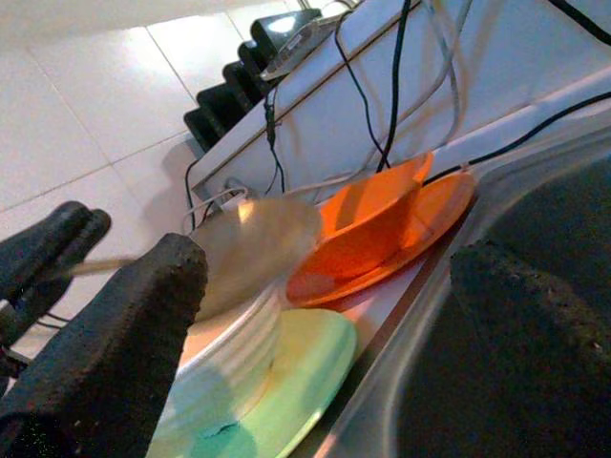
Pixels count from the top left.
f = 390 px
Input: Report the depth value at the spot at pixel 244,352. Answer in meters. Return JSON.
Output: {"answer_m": 0.227}
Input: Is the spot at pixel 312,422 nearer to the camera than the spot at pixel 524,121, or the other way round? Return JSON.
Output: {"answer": "spot at pixel 312,422"}
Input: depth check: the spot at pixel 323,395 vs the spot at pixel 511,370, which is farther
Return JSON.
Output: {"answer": "spot at pixel 323,395"}
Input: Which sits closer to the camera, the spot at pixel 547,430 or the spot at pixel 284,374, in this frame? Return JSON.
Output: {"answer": "spot at pixel 547,430"}
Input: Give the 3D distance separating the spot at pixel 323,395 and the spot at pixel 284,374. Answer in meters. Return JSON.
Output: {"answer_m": 0.064}
